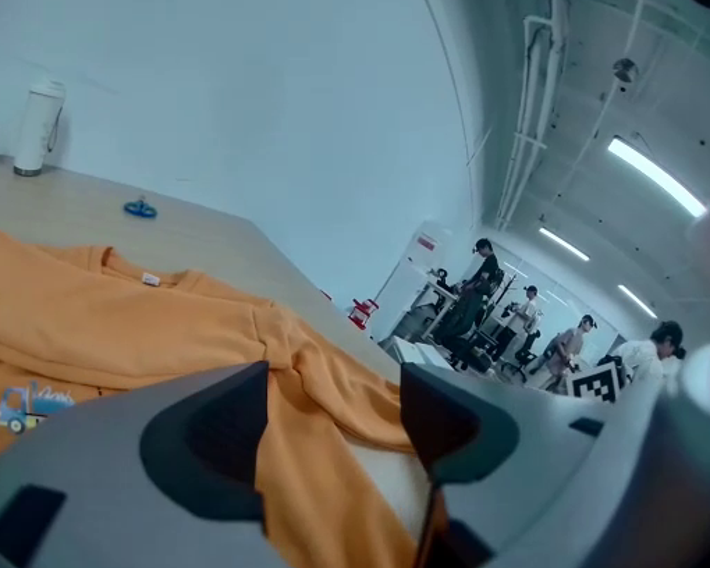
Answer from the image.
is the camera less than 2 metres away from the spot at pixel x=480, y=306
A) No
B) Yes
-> A)
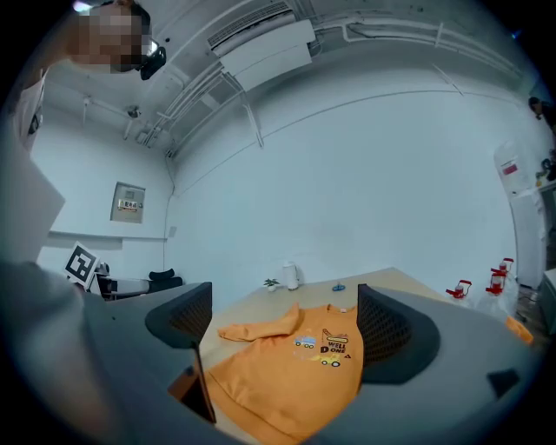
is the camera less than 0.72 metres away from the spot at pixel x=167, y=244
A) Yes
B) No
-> B)
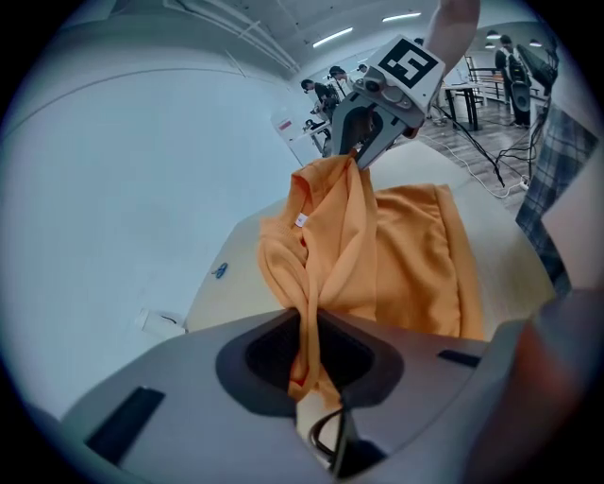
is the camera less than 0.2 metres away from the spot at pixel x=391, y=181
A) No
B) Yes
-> A)
